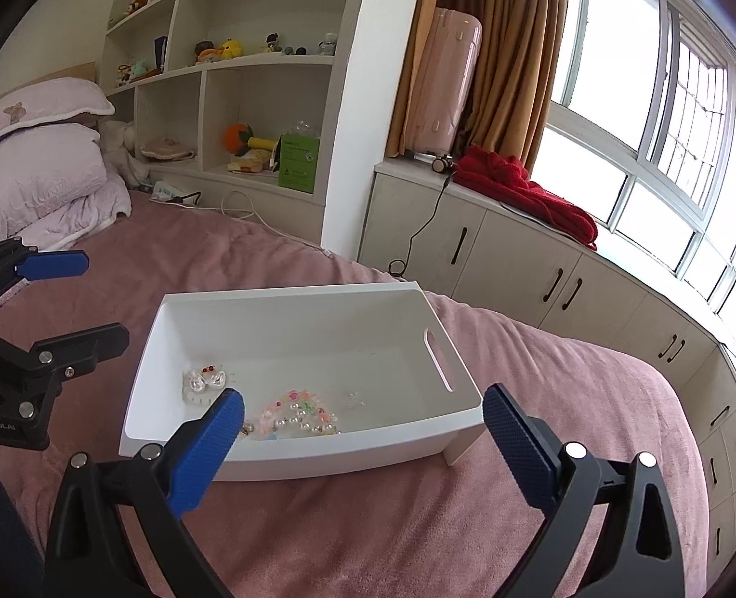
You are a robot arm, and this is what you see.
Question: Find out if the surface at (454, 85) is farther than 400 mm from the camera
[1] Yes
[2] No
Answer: 1

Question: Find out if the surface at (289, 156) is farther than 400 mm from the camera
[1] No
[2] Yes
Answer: 2

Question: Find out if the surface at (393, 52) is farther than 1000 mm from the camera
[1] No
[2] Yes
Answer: 1

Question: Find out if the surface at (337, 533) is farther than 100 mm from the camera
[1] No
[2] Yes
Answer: 2

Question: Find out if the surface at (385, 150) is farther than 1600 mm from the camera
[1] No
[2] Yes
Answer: 1

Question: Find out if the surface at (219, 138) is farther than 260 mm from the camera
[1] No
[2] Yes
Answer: 2

